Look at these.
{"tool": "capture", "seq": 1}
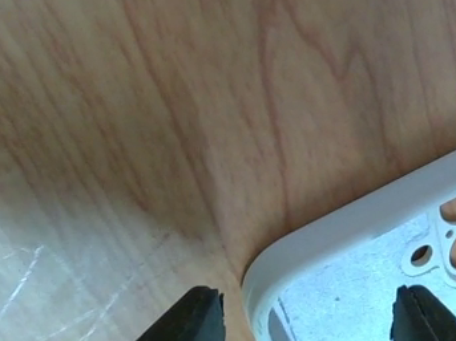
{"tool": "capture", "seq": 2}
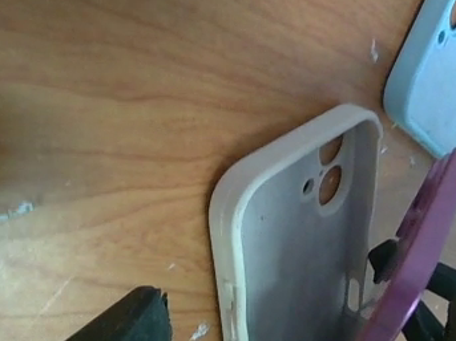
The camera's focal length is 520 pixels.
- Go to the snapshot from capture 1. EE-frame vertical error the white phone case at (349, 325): Down 29mm
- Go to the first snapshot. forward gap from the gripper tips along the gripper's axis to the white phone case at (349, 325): 27mm
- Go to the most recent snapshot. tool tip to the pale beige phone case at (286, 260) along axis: 76mm
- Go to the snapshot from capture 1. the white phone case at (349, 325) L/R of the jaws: Right
